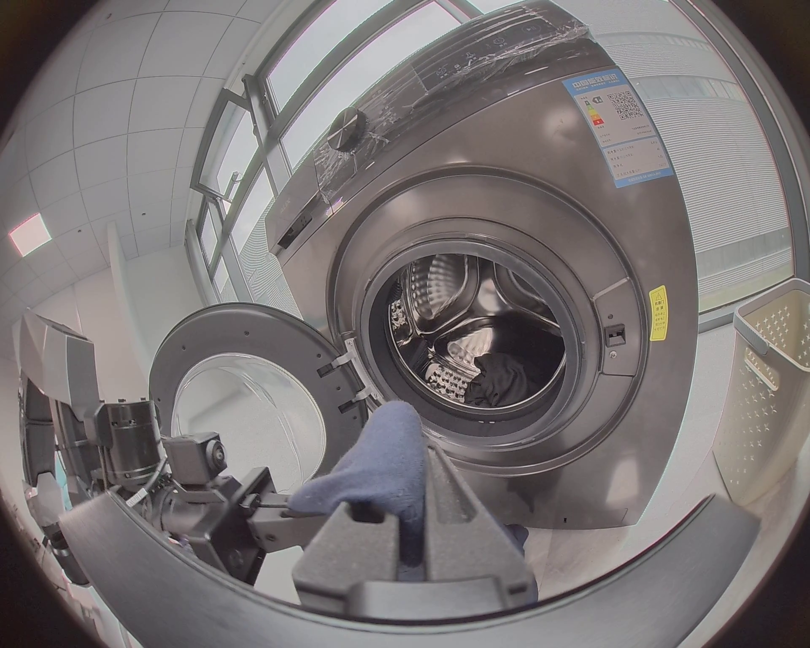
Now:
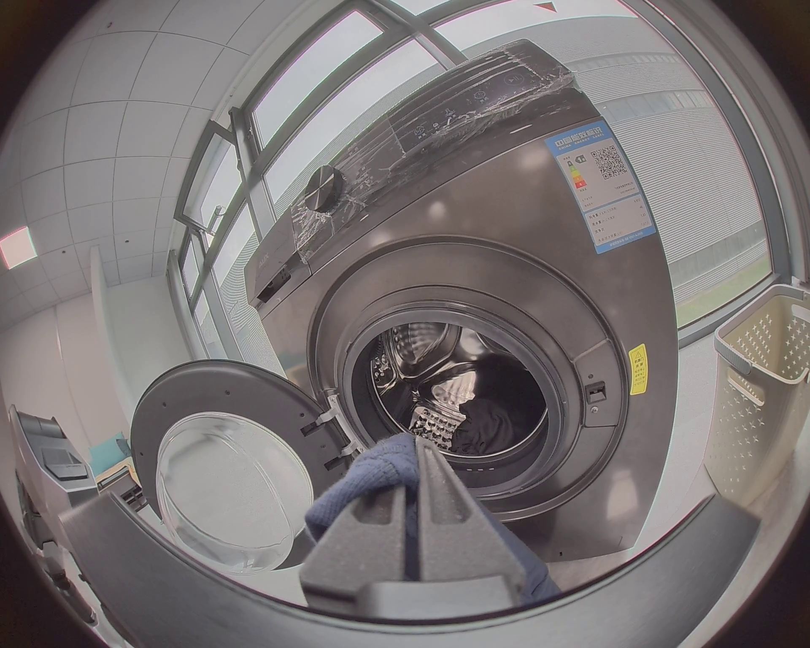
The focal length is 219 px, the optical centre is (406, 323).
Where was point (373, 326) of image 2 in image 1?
[393, 260]
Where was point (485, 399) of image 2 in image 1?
[500, 353]
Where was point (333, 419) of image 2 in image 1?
[349, 363]
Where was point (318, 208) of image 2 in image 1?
[340, 147]
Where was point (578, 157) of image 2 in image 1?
[595, 98]
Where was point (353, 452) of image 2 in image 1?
[367, 397]
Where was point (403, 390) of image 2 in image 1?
[418, 345]
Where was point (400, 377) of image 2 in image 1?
[416, 333]
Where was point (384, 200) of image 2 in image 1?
[406, 135]
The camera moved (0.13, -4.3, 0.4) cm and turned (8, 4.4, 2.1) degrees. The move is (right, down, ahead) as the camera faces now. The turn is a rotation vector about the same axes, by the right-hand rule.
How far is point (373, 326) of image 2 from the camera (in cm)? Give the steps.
Match in image 1: (393, 260)
Lens distortion: small
Without the rotation = (393, 260) rotated by (-8, -4.4, -2.1) degrees = (375, 292)
Shift in y = 292 - 326 = -34 px
Pixels from centre = 292 - 323 = -31 px
Depth = (focal length * move down - pixels from centre * move ahead) / shift = (219 * (-4.3) - (-31) * 0.4) / (-34) = (-941.7 - (-12.4)) / (-34) = -929.3 / (-34) = 27.3 cm
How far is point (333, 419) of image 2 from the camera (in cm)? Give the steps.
Match in image 1: (349, 363)
Lens distortion: too large to triangulate
Estimated depth ≈ 36.6 cm
